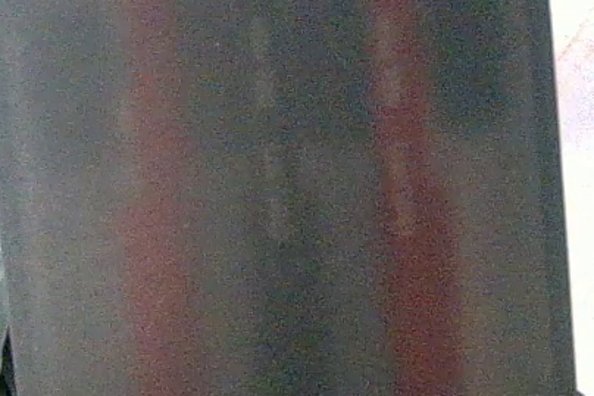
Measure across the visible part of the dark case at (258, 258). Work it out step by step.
Actual size ≈ 7.1 cm
Edges: (6, 281), (565, 232)
Apparent size = √((565 - 6)² + (281 - 232)²) = 561 px
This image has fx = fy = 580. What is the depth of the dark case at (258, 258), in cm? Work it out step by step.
Distance from the camera = focal length · actual size / apparent size = 580 · 7.1 / 561 = 7.3 cm
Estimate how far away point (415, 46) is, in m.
0.07
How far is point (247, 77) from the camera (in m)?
0.07
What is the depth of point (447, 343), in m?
0.07
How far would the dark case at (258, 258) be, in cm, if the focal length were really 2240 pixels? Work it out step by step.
Distance from the camera = focal length · actual size / apparent size = 2240 · 7.1 / 561 = 28.3 cm
